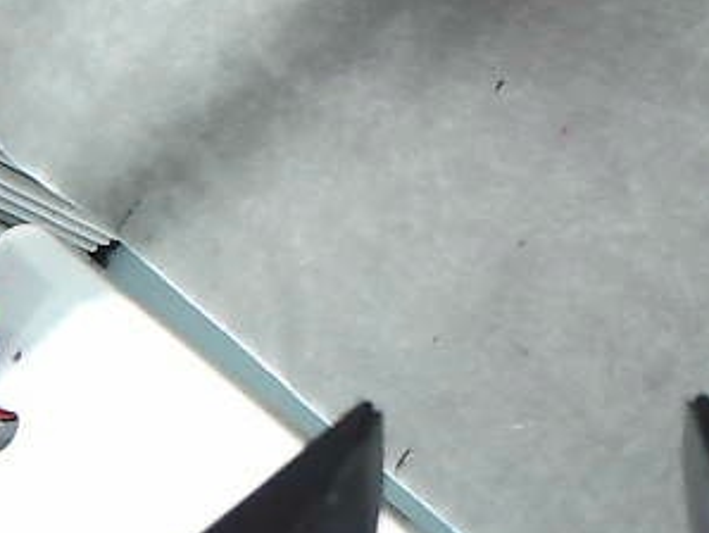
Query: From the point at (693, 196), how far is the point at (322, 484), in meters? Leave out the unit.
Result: 0.296
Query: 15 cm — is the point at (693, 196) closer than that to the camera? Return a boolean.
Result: False
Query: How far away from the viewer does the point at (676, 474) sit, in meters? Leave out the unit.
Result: 0.339
